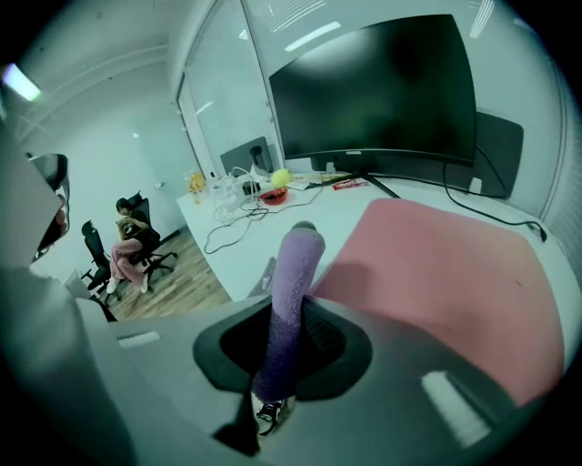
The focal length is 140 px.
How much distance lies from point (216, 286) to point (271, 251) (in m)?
1.36

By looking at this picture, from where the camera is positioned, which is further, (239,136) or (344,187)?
(239,136)

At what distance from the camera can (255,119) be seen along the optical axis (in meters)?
0.78

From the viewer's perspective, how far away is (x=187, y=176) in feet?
2.27

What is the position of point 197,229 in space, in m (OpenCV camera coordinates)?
(-0.328, 0.001, 0.446)

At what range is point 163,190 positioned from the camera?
205.5cm

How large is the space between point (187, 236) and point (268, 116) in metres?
2.68

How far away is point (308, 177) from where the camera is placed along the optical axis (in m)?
0.54

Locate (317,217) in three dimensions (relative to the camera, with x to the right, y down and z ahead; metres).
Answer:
(0.072, -0.031, 0.336)

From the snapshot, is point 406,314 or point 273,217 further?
point 273,217

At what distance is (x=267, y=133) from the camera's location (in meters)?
0.78

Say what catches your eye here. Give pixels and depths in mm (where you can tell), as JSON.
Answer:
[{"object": "cloth", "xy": [291, 283], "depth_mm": 88}, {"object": "seated person", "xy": [127, 241]}]

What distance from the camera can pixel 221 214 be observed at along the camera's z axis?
1.648ft

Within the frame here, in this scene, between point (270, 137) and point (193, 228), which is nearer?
point (193, 228)

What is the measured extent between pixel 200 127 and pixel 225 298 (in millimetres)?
2087

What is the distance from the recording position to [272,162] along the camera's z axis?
90.0 cm

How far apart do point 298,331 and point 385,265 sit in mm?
163

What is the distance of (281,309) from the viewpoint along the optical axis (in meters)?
0.09
